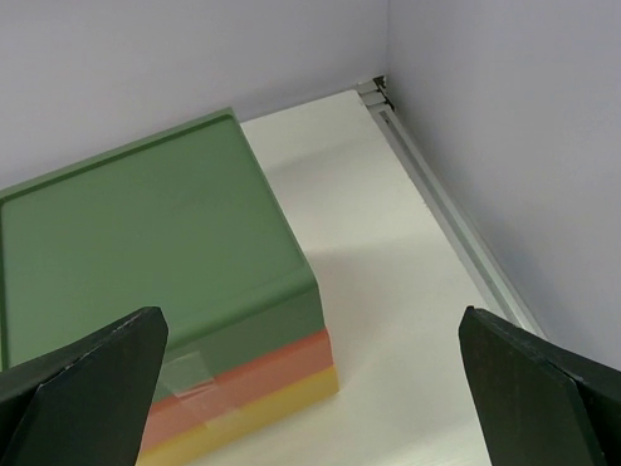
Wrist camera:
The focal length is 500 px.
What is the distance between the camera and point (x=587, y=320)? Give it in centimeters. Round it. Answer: It's about 46 centimeters away.
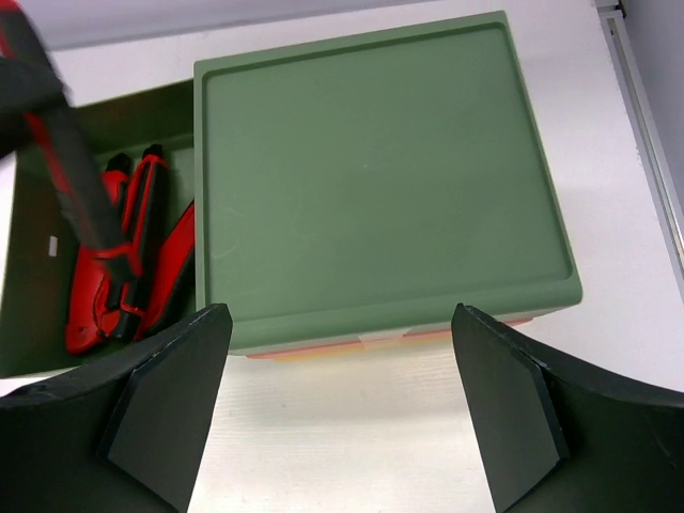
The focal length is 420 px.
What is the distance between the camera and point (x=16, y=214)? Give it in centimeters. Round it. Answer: It's about 27 centimeters away.
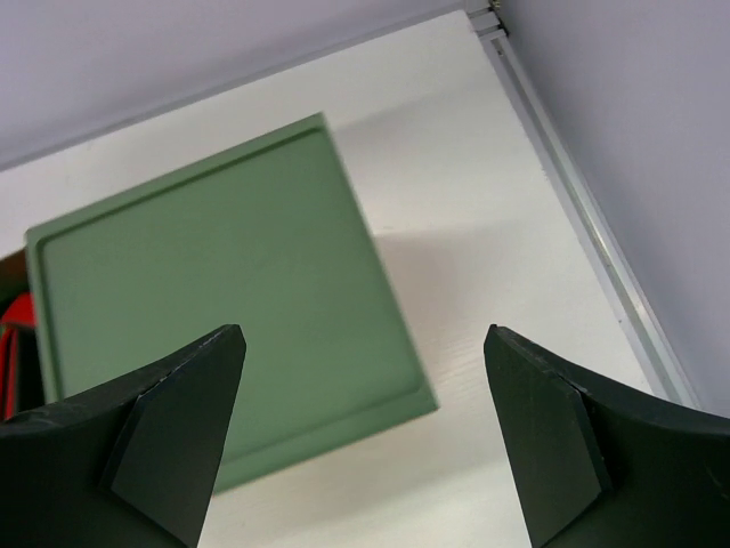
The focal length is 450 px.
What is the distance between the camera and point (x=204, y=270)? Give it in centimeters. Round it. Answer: It's about 25 centimeters away.
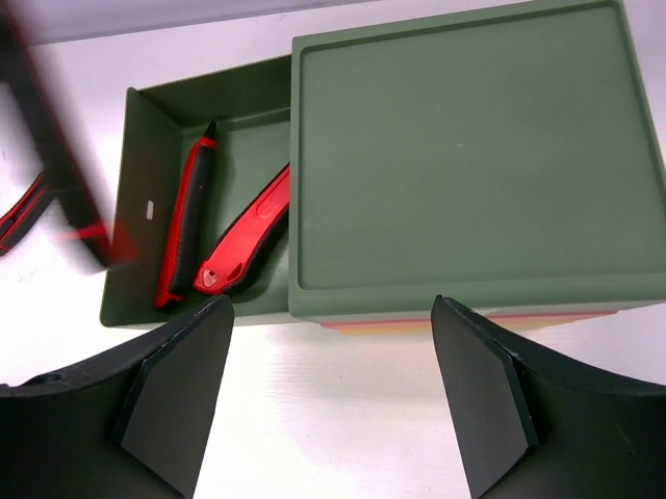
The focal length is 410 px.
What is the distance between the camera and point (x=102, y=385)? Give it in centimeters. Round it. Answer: It's about 7 centimeters away.
